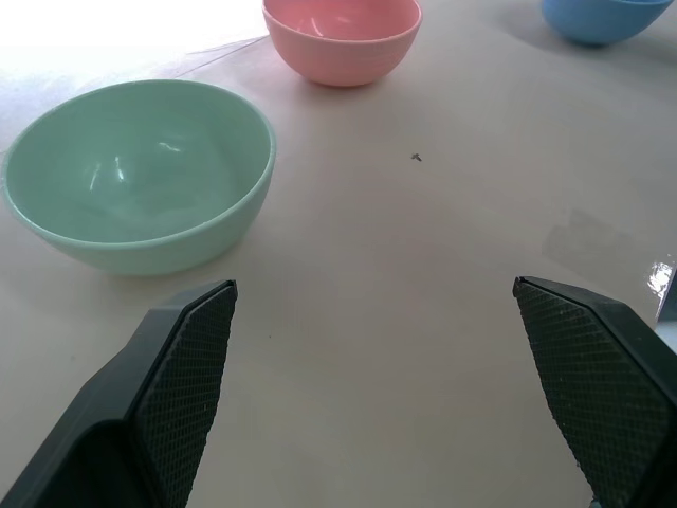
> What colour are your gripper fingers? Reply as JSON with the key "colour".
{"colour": "black"}
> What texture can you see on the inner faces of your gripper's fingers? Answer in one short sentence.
The inner faces have a fine grid-like texture.
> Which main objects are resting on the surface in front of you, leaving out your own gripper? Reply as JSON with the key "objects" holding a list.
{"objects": ["green bowl", "pink bowl", "blue bowl"]}
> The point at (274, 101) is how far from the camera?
13.3 in
